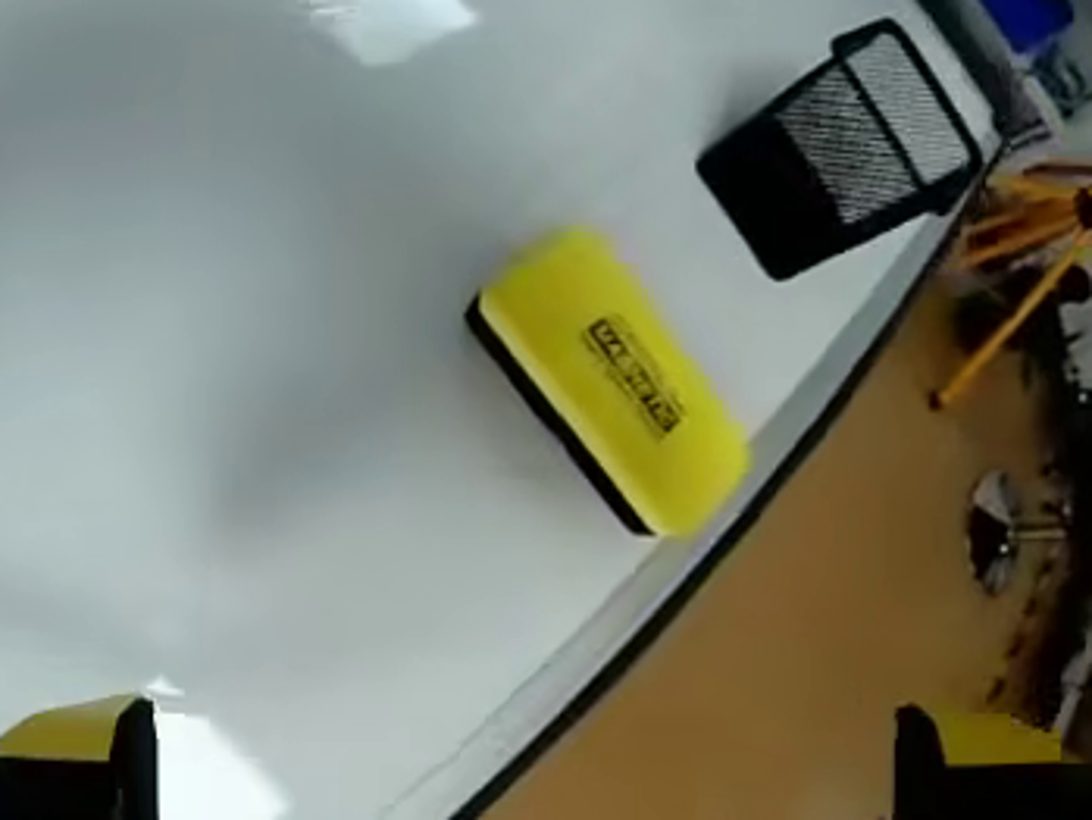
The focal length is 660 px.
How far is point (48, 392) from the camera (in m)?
0.17
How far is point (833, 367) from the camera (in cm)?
29.9
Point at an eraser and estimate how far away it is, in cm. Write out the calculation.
Position in the image: (611, 377)
Edges: (514, 254), (716, 509)
Size in pixels = sqrt((716 - 514)^2 + (509 - 254)^2) = 325 px
True size: about 11.2 cm
Distance from the camera = focal length * true size / size in pixels = 660 * 11.2 / 325 = 22.7 cm
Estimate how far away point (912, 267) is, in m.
0.34
